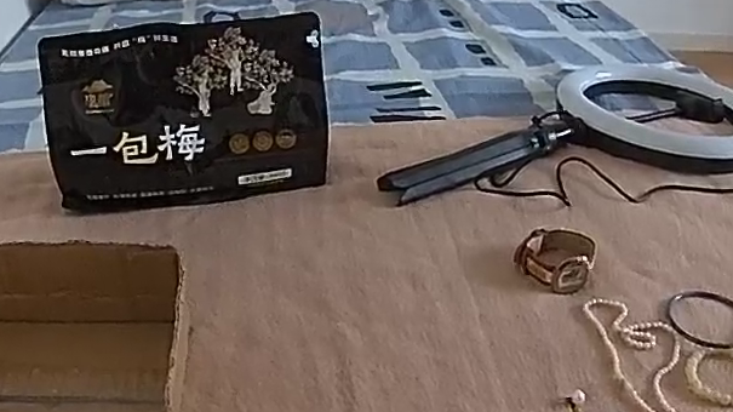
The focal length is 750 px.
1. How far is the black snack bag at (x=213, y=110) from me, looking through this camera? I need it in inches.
24.2 in.
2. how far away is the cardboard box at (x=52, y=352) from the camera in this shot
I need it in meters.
0.479 m.
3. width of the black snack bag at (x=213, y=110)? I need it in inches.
5.8 in.
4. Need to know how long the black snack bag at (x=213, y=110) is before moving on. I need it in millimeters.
234 mm.
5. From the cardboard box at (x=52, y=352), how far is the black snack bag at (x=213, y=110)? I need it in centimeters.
24.5 cm.
